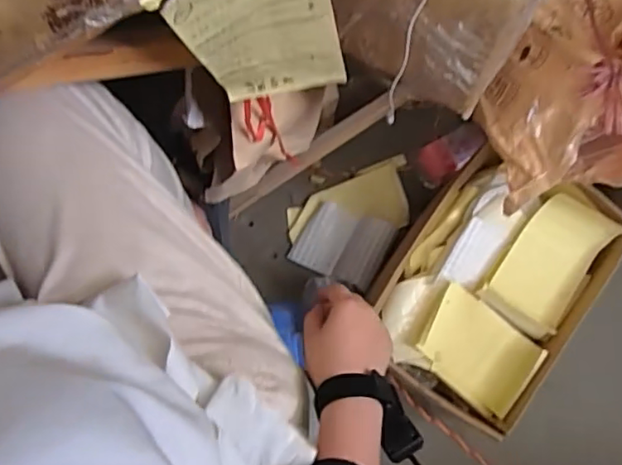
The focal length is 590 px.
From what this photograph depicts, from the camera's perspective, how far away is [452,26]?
60.3cm

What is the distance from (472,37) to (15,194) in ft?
1.49

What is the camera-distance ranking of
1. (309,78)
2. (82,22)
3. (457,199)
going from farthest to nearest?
(457,199), (309,78), (82,22)

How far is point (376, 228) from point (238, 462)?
775mm

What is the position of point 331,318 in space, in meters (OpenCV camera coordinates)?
(0.019, 0.078, 0.523)

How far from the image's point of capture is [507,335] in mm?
977

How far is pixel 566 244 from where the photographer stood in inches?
38.03

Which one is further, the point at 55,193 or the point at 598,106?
the point at 598,106

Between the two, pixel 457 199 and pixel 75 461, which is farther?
pixel 457 199

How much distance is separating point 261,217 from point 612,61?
0.69 m

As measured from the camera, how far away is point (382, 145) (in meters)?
1.22

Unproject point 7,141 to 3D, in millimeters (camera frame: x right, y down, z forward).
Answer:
(-252, -76, 507)

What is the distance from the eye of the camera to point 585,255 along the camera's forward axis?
963 mm

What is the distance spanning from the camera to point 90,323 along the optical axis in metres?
0.34

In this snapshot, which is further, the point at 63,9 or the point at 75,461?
the point at 63,9

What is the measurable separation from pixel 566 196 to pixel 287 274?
54.0 centimetres

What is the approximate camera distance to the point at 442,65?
0.64m

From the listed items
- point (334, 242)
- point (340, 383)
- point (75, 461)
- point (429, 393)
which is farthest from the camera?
point (334, 242)

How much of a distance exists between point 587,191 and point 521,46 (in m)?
0.26

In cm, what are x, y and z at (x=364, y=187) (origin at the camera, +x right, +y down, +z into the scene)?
(11.0, -9.1, 118.6)

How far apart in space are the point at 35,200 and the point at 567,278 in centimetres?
81.7

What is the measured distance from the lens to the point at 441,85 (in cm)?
66.1

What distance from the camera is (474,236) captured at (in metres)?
1.00
